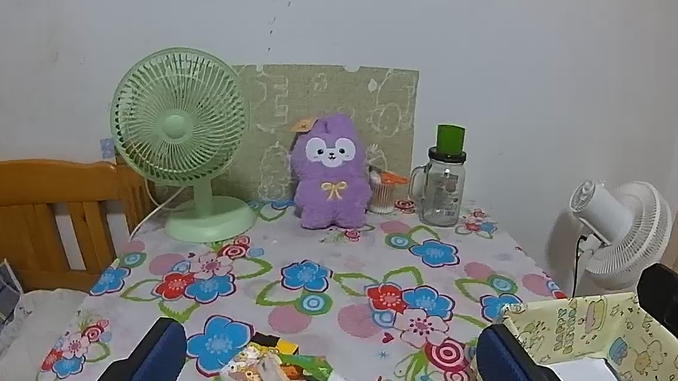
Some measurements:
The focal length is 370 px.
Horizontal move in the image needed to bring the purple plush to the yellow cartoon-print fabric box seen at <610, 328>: right.
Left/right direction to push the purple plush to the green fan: left.
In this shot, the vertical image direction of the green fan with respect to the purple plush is up.
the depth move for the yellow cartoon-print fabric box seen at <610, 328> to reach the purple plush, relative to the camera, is farther
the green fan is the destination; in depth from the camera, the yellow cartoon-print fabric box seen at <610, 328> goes farther
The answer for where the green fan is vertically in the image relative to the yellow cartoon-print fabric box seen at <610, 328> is up.
